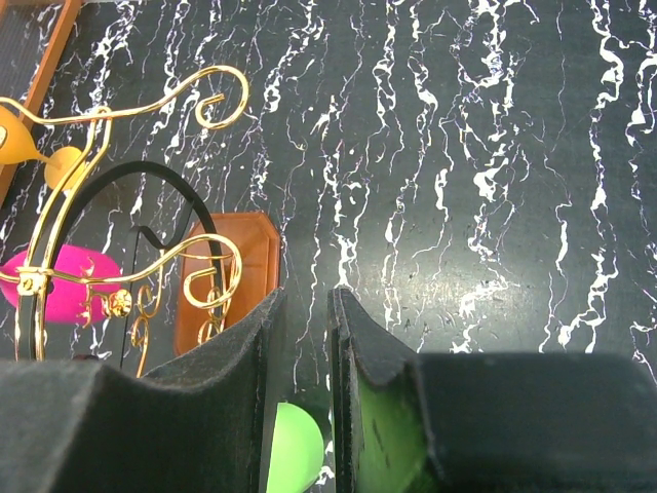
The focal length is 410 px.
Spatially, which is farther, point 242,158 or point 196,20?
point 196,20

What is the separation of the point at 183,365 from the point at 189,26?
703mm

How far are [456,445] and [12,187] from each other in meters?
0.814

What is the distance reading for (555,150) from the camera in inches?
18.92

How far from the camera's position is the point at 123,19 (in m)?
0.672

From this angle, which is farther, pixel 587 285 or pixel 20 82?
pixel 20 82

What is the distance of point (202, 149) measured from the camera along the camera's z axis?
0.585 metres

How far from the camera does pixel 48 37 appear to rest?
0.696m

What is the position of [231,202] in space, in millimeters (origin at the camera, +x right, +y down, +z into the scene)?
(-135, -65, 557)

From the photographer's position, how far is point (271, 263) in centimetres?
51.2

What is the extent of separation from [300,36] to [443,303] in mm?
433

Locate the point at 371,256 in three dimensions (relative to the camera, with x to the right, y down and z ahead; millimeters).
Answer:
(52, 7, 501)

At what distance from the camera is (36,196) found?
24.86 inches

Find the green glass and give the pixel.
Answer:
(296, 449)

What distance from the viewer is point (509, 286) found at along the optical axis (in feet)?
1.511

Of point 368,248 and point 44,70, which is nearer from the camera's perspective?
point 368,248

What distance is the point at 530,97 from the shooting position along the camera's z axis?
1.643 ft

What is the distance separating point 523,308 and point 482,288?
4.8cm
